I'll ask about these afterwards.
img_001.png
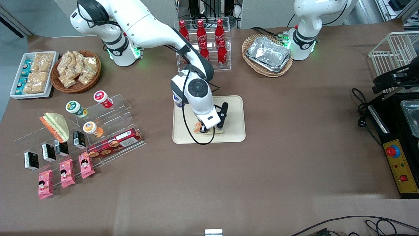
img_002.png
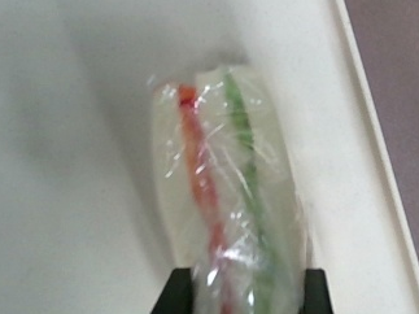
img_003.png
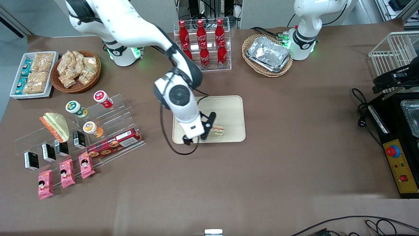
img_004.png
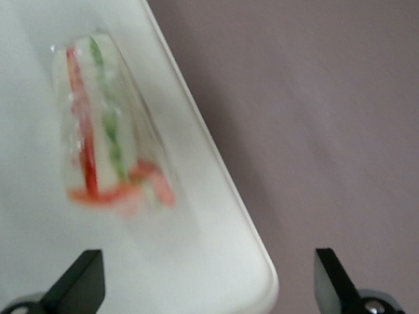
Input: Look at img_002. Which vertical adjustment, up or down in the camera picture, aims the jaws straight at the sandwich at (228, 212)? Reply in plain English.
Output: To point straight at the sandwich at (228, 212), the robot's hand shifts in its camera picture up.
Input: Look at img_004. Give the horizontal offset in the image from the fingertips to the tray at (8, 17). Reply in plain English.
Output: Compared with the fingertips, the tray at (8, 17) sits off to the side by 17.3 cm left.
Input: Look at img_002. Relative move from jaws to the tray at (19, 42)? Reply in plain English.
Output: The arm brings its fingertips to the tray at (19, 42) by translating the gripper 10.9 cm left, 7.9 cm up and 7.8 cm forward.
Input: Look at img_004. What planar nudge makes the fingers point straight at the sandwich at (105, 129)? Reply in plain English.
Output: To face the sandwich at (105, 129) head-on, the hand should translate 6.9 cm left and 4.5 cm up.
